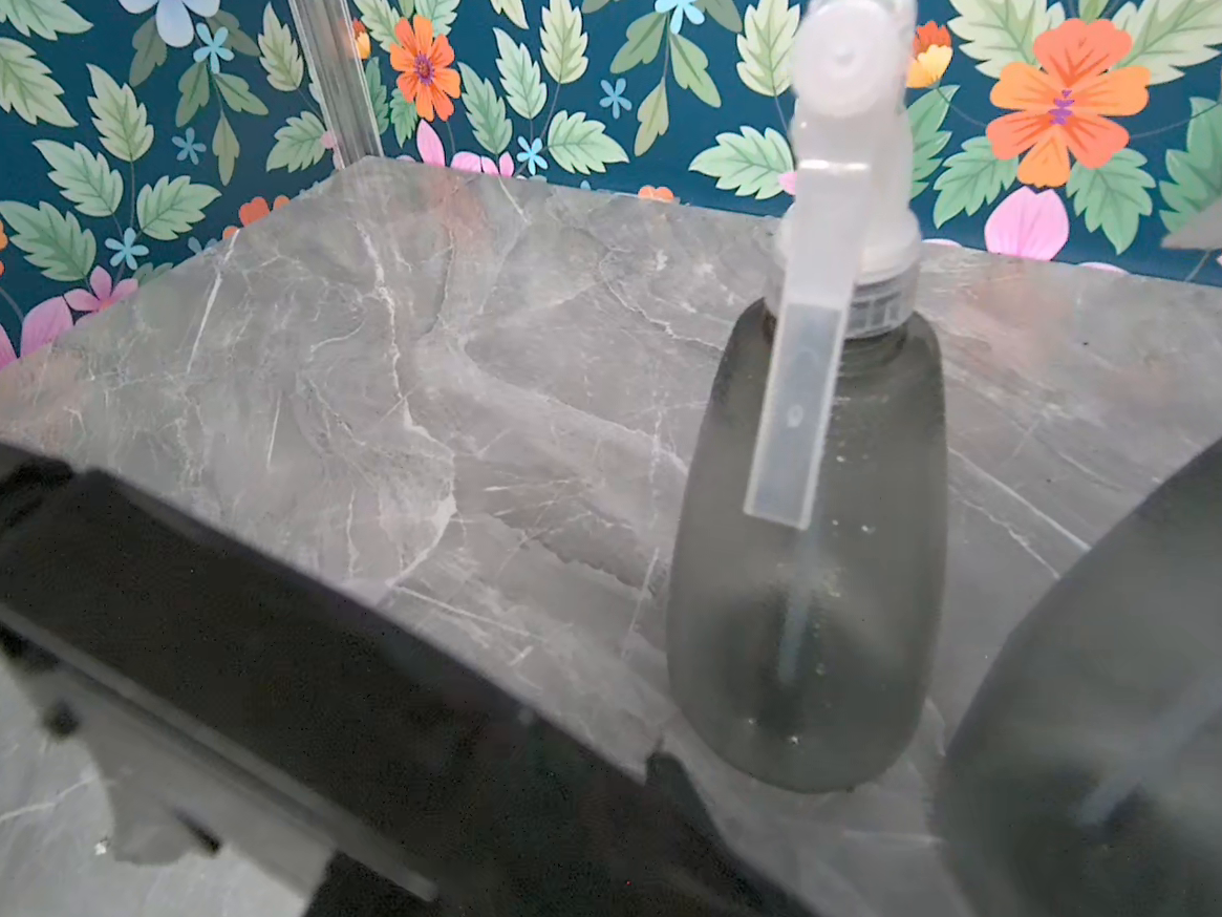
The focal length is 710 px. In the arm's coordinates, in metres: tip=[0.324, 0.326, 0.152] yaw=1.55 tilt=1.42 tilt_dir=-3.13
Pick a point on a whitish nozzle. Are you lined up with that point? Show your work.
Whitish nozzle: at (850, 129)
Going straight down, the gripper lands at: (512, 803)
Gap right in the image ≈ 0.059 m
Gap up in the image ≈ 0.058 m
Image right, in the arm's axes = (cos(yaw), sin(yaw)) = (cos(1.55), sin(1.55)) = (0.021, 1.000)
Image up, in the arm's axes = (-sin(yaw), cos(yaw)) = (-1.000, 0.021)
Move = gap right × image right + gap up × image up = 0.059 × (0.021, 1.000) + 0.058 × (-1.000, 0.021) = (-0.057, 0.060) m
Target = tip + move = (0.324, 0.326) + (-0.057, 0.060) = (0.267, 0.386) m
Length of the move = √((-0.057)² + 0.060²) = 0.083 m
Lined up (within 0.02 m)? 0.083 ≥ 0.02, so no
